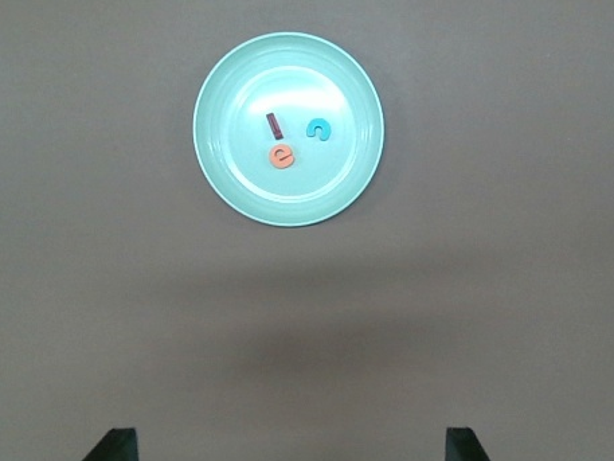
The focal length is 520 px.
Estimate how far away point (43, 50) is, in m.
0.545
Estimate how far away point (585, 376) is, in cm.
61.5
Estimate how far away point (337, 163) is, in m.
0.563
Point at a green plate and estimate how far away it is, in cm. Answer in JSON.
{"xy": [229, 88], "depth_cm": 54.6}
